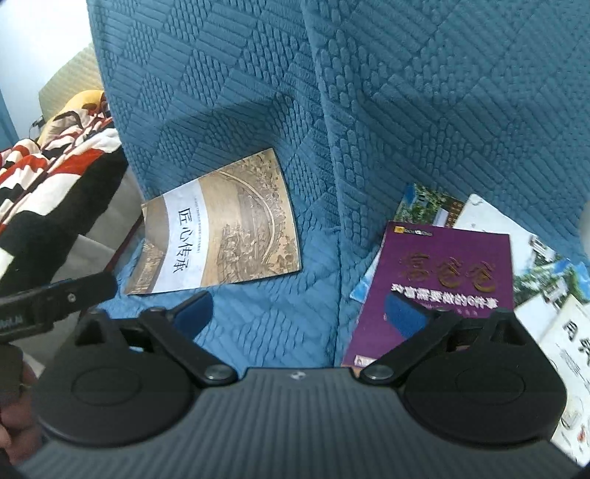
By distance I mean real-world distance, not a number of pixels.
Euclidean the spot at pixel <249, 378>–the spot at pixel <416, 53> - 24.2 cm
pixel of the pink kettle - pink kettle not found
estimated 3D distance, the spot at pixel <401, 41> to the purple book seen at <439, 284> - 22.1 cm
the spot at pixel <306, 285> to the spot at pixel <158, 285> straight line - 19.8 cm
